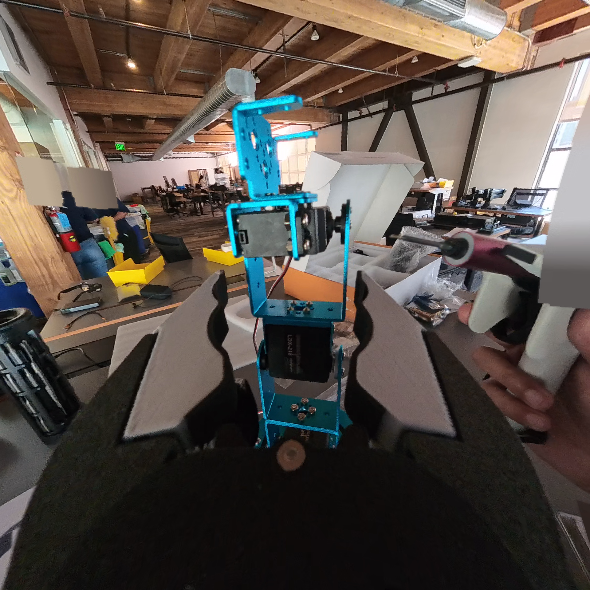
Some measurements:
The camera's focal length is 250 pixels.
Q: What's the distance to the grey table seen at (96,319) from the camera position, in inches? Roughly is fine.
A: The camera is 46 in from the grey table seen at (96,319).
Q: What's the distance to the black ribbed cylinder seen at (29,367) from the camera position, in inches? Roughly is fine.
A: The camera is 12 in from the black ribbed cylinder seen at (29,367).
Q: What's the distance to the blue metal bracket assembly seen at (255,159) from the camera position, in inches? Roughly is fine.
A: The camera is 4 in from the blue metal bracket assembly seen at (255,159).
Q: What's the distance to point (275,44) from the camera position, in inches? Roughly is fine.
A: The camera is 158 in from point (275,44).
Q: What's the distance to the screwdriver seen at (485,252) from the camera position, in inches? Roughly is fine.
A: The camera is 5 in from the screwdriver seen at (485,252).
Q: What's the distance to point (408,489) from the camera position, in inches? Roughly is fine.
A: The camera is 2 in from point (408,489).
